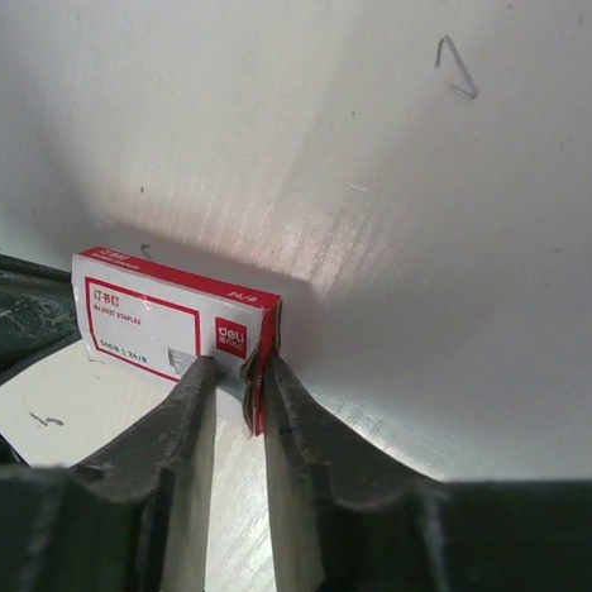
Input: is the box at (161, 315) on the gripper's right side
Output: No
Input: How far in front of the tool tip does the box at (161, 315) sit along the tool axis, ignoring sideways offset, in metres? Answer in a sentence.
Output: Measured along the approach axis, the fingertips are short of the box at (161, 315) by 0.013 metres.
